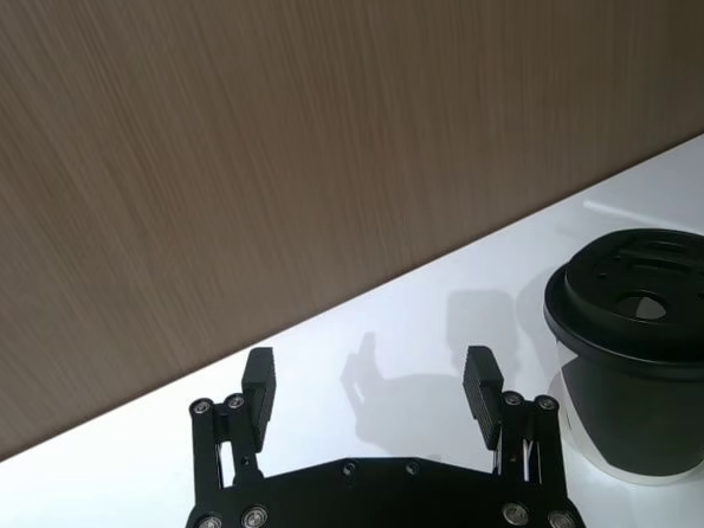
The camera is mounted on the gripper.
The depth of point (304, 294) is 0.412 meters.
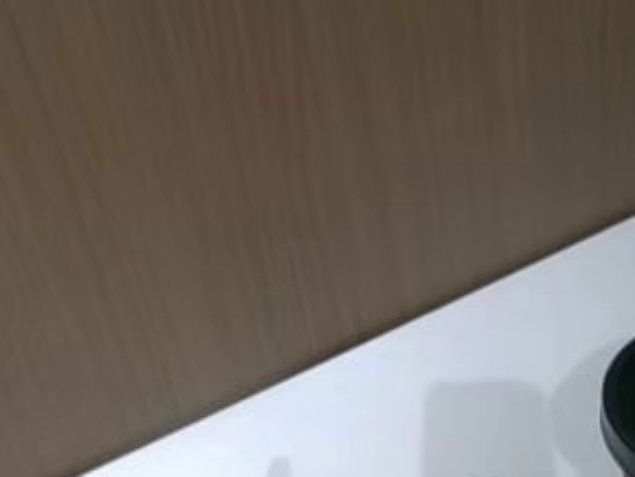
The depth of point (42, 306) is 0.361 meters.
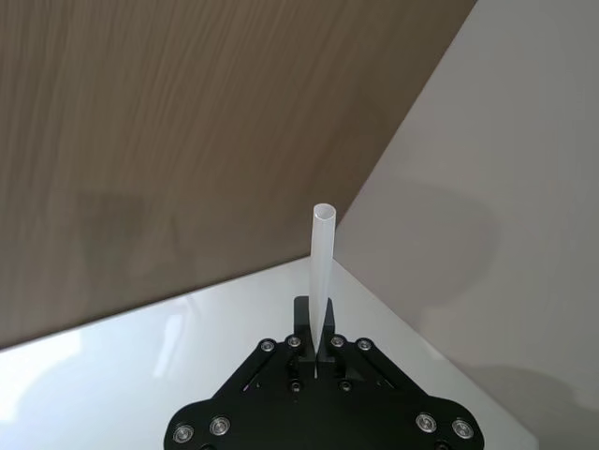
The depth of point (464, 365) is 0.610 meters.
